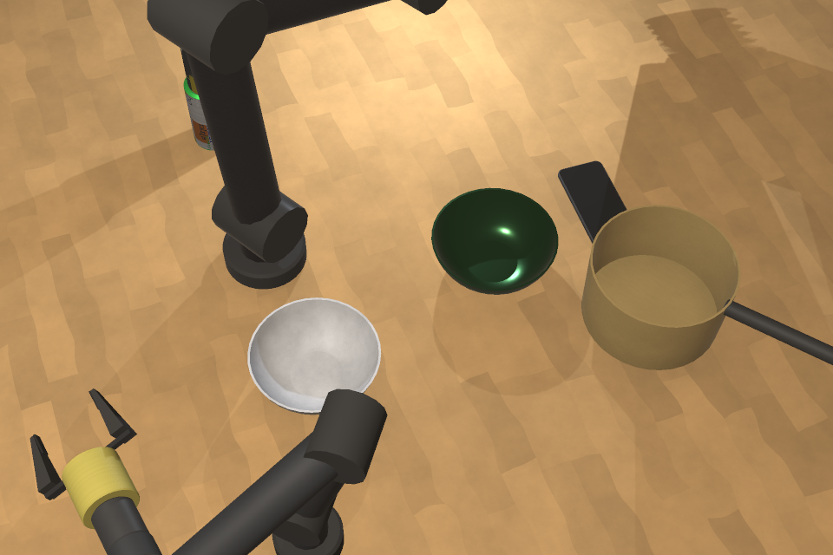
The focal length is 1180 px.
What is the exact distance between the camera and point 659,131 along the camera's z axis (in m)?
1.862

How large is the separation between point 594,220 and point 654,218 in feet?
0.394

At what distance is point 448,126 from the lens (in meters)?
1.862

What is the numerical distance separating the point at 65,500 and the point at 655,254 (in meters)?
0.881

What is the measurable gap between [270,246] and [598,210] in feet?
1.636

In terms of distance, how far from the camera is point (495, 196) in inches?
67.69

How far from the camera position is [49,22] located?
6.492 ft

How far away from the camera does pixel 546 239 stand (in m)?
1.692

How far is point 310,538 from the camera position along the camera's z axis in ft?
4.464

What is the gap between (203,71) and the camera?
133.0 cm

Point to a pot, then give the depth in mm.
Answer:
[669, 289], 1688 mm

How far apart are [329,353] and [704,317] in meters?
0.527

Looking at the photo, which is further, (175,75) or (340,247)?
(175,75)

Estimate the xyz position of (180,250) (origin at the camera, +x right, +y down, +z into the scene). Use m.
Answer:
(-0.344, -0.040, 1.719)

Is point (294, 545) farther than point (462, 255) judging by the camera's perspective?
No

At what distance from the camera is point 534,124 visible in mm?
1867

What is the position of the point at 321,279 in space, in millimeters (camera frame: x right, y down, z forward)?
(-136, 3, 1694)

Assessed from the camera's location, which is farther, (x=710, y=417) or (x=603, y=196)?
(x=603, y=196)
